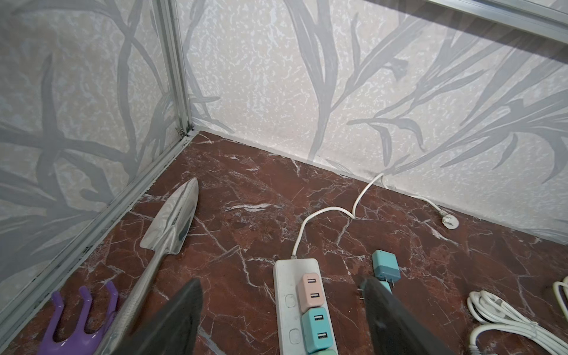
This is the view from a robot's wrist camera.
Operator: what is distance of the surface at column 82, row 166 to the camera
Robot: ~36.2 centimeters.
Operator: Of the two, the surface at column 468, row 28 and the surface at column 479, row 95, which is closest to the camera?
Robot: The surface at column 468, row 28.
Operator: the camera and the surface at column 120, row 37 less than 70 centimeters apart? Answer yes or no.
Robot: Yes.
